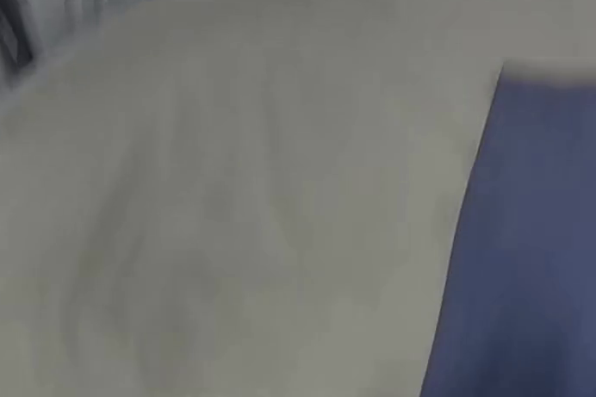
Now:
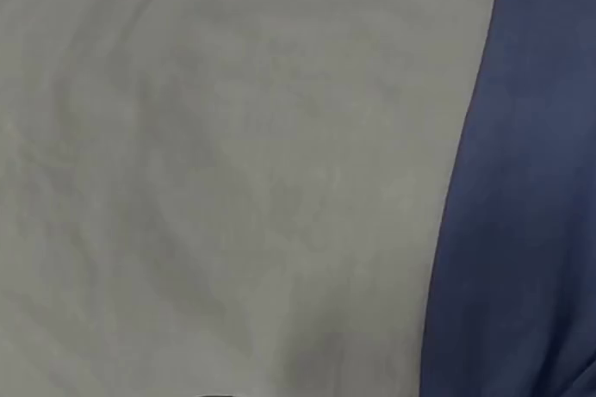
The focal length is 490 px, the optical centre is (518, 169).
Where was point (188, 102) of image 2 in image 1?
[176, 374]
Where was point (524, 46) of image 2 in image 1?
[466, 344]
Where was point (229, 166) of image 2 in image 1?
out of view
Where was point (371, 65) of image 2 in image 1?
[331, 360]
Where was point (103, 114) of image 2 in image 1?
[103, 365]
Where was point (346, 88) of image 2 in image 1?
[310, 383]
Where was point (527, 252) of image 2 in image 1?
out of view
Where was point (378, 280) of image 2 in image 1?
out of view
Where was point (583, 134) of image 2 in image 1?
out of view
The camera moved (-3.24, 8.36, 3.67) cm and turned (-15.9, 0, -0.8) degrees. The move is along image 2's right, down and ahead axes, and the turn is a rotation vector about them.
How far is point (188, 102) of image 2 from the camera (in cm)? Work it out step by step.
In image 1: (176, 374)
Lens distortion: too large to triangulate
Depth ~ 20.8 cm
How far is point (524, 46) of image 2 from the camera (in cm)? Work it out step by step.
In image 1: (466, 344)
Lens distortion: too large to triangulate
Depth ~ 24.0 cm
